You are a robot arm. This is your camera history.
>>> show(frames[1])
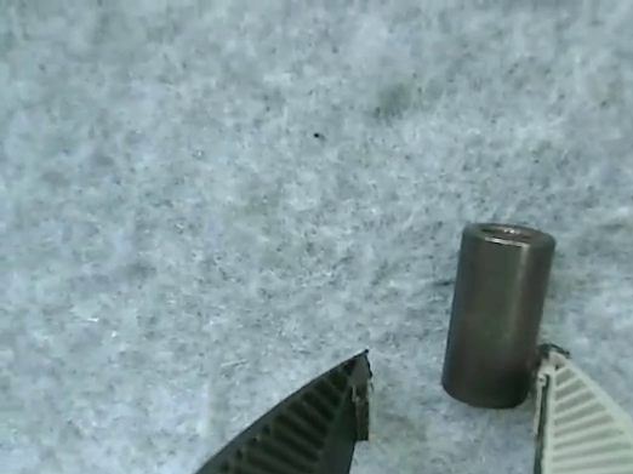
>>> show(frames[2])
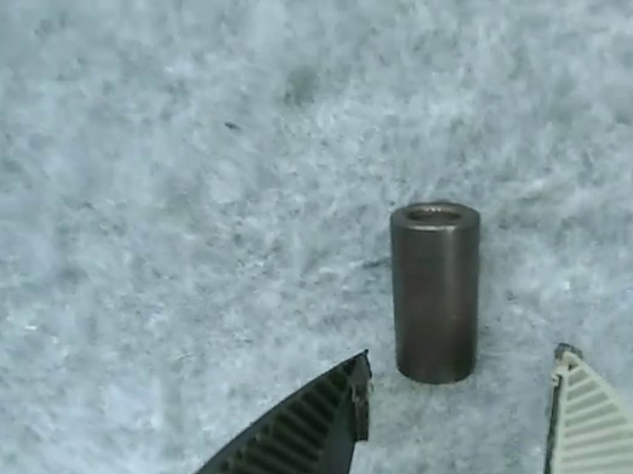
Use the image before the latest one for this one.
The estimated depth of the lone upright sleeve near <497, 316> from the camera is 12.4 cm.
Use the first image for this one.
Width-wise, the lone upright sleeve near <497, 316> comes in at 2.1 cm.
